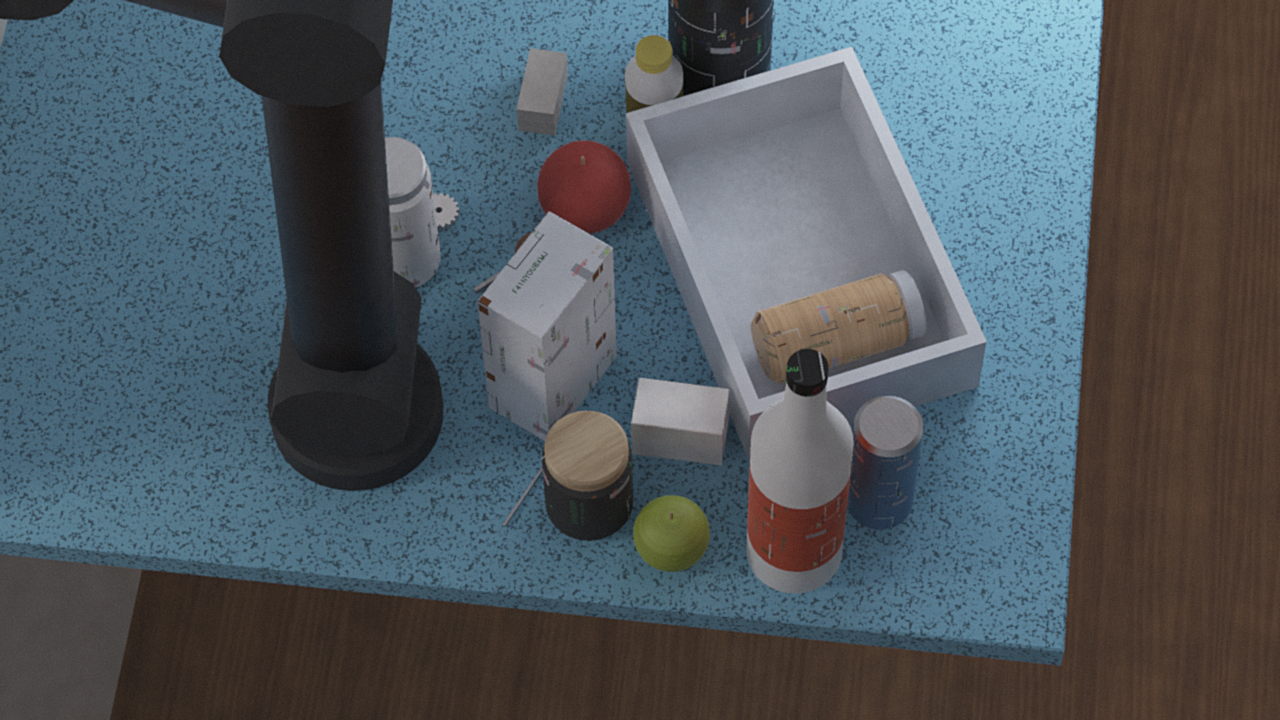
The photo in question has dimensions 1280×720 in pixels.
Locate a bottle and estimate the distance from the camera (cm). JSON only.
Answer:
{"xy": [799, 482], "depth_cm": 236.0}

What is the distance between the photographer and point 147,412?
2.610m

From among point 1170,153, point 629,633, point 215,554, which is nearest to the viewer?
point 215,554

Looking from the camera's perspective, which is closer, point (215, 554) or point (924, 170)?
point (215, 554)

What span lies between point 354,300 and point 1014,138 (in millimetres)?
658

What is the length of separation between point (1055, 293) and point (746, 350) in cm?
26.2

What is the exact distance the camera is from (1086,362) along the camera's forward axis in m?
3.677

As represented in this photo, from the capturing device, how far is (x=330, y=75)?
6.784 feet

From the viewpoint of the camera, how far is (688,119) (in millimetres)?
2674

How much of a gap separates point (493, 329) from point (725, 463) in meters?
0.235

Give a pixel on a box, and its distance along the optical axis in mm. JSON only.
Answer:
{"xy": [680, 421], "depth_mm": 2540}

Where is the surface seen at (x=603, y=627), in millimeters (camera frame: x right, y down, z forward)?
(-40, 294, 3523)

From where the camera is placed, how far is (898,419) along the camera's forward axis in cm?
244.8

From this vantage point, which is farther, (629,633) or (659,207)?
(629,633)

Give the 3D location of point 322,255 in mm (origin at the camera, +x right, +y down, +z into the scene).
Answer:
(-228, -75, 2304)

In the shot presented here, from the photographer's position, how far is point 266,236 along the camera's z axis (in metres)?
2.690

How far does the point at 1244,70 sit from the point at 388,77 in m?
1.457

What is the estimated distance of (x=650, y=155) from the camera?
2636 millimetres

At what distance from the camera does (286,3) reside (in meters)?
2.013
